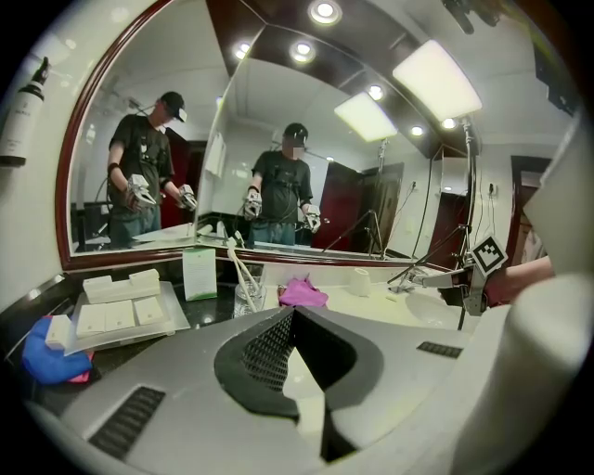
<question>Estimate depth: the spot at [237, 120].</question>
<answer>1.453 meters</answer>
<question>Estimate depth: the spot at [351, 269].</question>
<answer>0.601 meters</answer>
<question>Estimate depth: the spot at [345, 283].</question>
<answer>0.613 meters</answer>
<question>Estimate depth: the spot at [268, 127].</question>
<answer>1.597 meters</answer>
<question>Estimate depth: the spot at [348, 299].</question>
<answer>0.511 meters</answer>
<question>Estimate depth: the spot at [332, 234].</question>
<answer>2.050 meters</answer>
